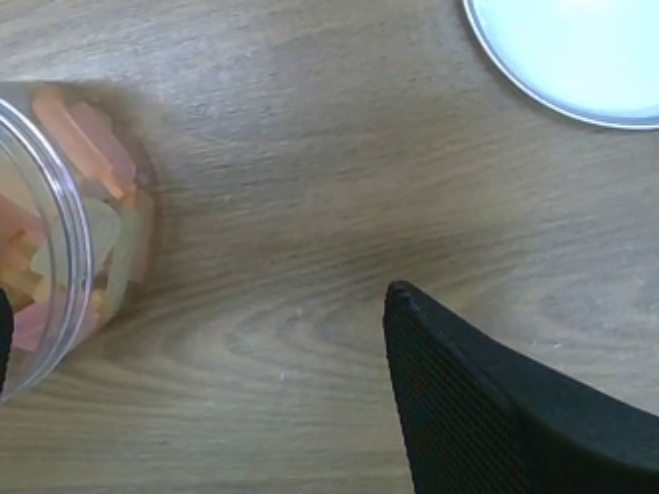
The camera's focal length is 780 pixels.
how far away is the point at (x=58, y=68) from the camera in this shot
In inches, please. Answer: 8.8 inches.
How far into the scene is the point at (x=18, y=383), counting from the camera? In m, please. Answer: 0.178 metres.
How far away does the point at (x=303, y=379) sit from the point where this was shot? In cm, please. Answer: 23.1 centimetres.
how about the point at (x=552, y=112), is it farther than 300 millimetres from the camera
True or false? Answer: False.
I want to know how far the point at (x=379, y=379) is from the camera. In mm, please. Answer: 228 millimetres.
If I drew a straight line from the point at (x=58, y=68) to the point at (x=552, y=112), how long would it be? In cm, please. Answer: 14.0 centimetres.
